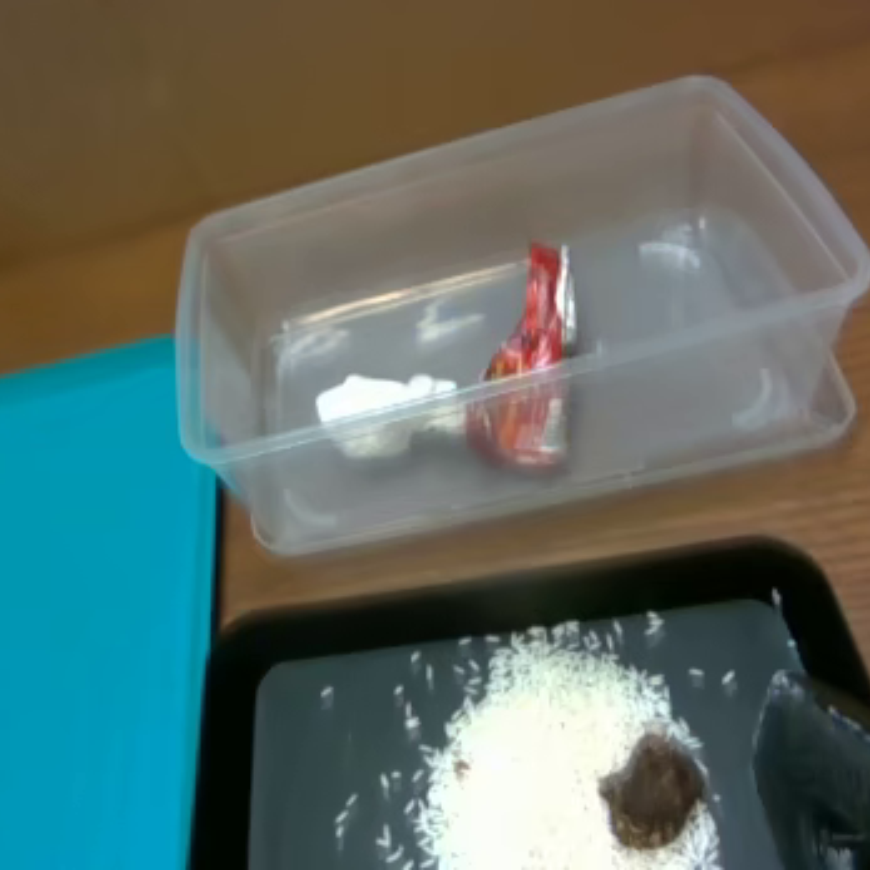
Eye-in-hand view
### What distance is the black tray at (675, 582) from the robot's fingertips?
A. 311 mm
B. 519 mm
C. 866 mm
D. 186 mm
A.

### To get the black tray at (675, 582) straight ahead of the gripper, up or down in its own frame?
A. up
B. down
B.

